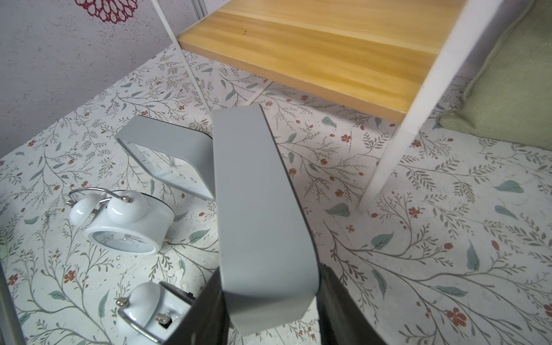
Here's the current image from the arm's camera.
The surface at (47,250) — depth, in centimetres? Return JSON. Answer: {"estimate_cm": 30.3}
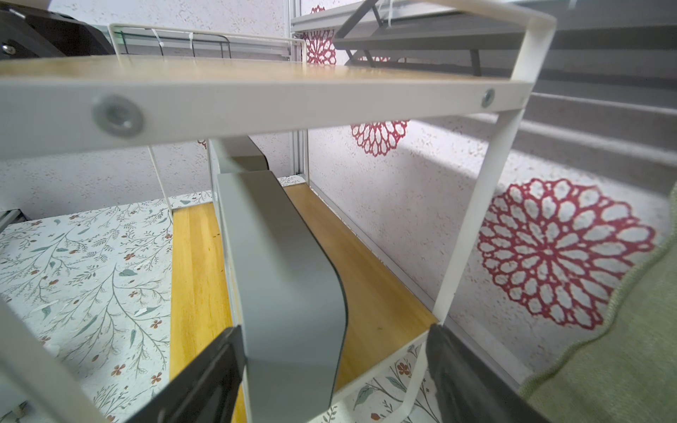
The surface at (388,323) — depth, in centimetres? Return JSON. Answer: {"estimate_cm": 20.3}
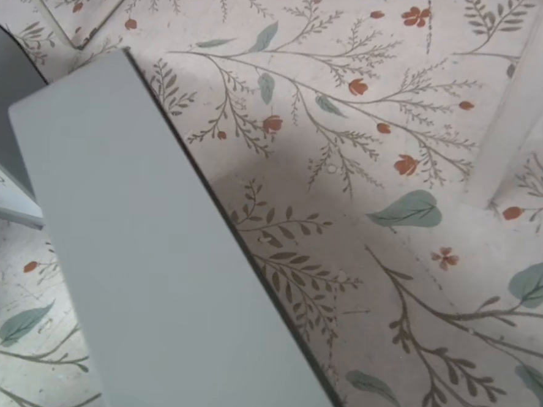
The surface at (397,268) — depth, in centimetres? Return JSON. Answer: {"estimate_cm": 19.6}
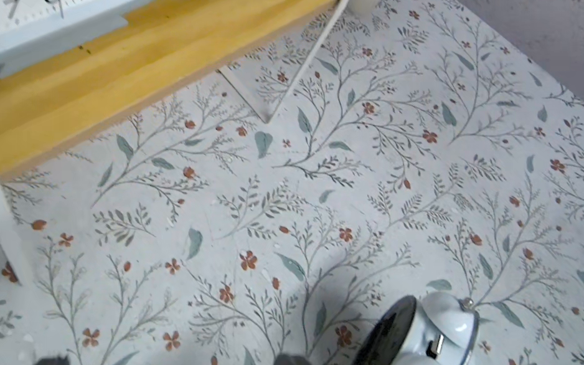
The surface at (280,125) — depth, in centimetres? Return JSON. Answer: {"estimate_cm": 45.8}
